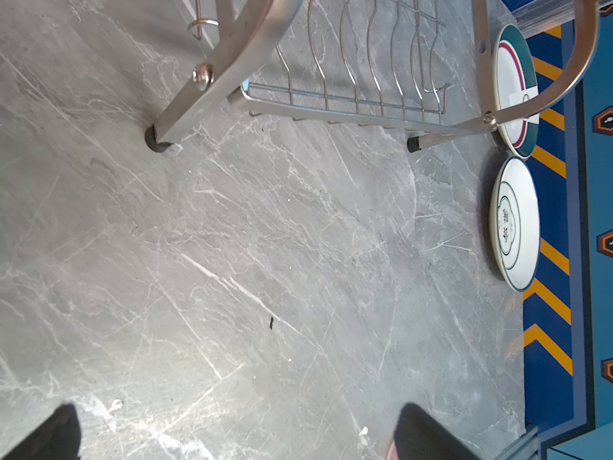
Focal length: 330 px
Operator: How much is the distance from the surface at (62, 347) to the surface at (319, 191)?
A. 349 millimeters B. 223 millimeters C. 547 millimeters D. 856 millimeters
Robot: B
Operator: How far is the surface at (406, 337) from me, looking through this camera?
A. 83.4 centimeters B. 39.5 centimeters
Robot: B
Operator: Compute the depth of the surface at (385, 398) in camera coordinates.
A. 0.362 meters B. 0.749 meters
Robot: A
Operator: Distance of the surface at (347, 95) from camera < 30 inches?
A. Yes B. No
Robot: A
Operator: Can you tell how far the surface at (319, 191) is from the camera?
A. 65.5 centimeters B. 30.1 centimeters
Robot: B
